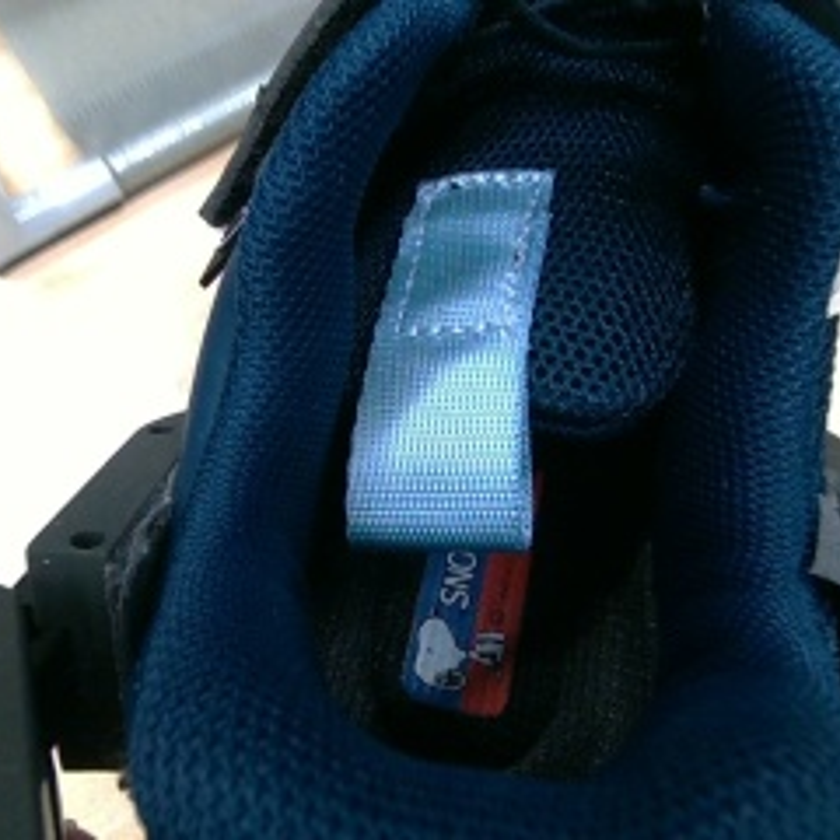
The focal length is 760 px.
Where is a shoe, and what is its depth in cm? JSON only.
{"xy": [491, 638], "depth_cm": 7.3}
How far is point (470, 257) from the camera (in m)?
0.07
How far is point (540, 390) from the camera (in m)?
0.07
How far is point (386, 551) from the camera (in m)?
0.07
